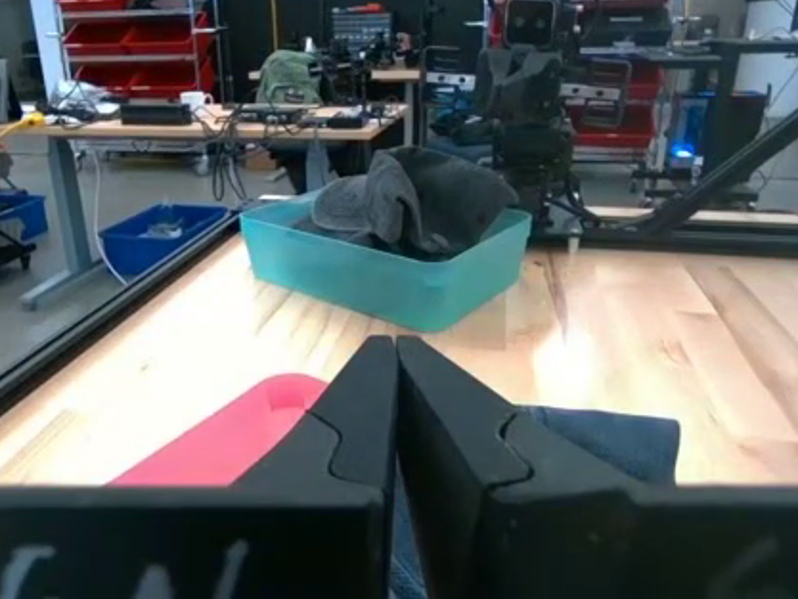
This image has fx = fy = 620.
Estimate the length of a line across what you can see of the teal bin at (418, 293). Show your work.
Physical span ≈ 26.9 cm
Edge pixels: (251, 259), (516, 274)
Span in pixels = sqrt((516 - 251)^2 + (274 - 259)^2) = 265 px
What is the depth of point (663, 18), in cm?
334.6
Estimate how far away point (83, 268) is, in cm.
305.8
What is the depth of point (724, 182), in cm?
68.2
